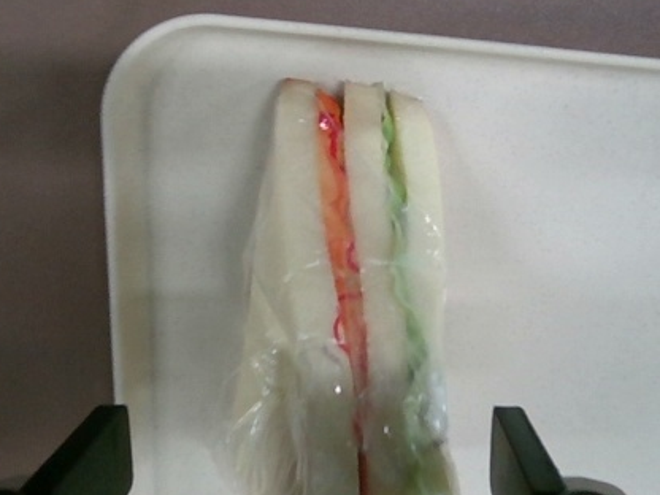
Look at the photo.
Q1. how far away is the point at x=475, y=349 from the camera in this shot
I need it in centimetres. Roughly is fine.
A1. 23 cm

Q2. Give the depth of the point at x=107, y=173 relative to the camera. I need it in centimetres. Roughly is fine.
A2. 20 cm

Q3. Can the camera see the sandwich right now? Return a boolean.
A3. true

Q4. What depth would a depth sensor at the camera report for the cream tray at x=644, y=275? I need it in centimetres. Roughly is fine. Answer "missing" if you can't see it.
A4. 23 cm

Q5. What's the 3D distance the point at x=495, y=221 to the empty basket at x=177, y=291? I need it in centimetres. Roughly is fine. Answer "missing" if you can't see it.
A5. missing

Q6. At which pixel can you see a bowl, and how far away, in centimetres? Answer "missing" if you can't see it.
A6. missing

